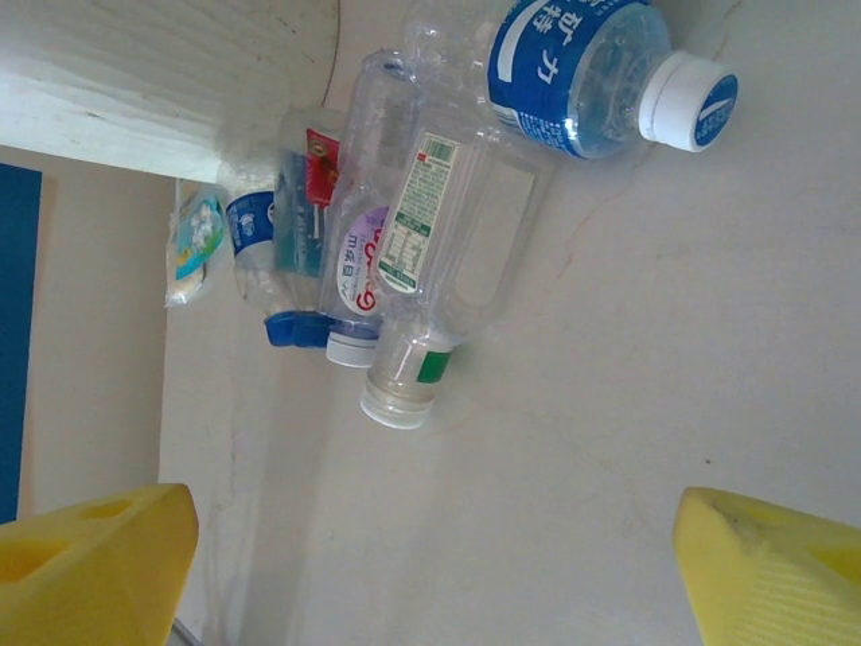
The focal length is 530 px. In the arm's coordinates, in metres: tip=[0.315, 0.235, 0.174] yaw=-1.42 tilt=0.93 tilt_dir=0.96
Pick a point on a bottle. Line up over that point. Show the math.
Bottle: pixel (584, 74)
Spot straight below the gripper: (718, 443)
Error right in the image ≈ -0.020 m
Error up in the image ≈ 0.137 m
Image right, in the arm's axes = (cos(yaw), sin(yaw)) = (cos(-1.42), sin(-1.42)) = (0.150, -0.989)
Image up, in the arm's axes = (-sin(yaw), cos(yaw)) = (0.989, 0.150)
Move = error right × image right + error up × image up = -0.020 × (0.150, -0.989) + 0.137 × (0.989, 0.150) = (0.132, 0.040) m
Goal = tip + move = (0.315, 0.235) + (0.132, 0.040) = (0.447, 0.275) m
Length of the move = √(0.132² + 0.040²) = 0.138 m
Already lined up (within 0.02 m)? 0.138 ≥ 0.02, so no
